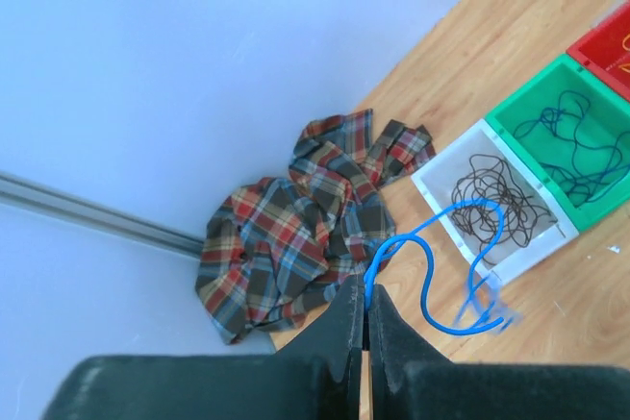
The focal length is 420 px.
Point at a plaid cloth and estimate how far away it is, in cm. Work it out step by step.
Location: (297, 230)
Opposite edges: (208, 312), (412, 129)
Apparent size = √((412 - 208)² + (312 - 129)²) = 274 px
True size ≈ 45.8 cm
Depth = focal length · true size / apparent size = 420 · 45.8 / 274 = 70.2 cm
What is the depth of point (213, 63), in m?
0.590
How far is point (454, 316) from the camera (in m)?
0.560
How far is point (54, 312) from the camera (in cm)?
49.3
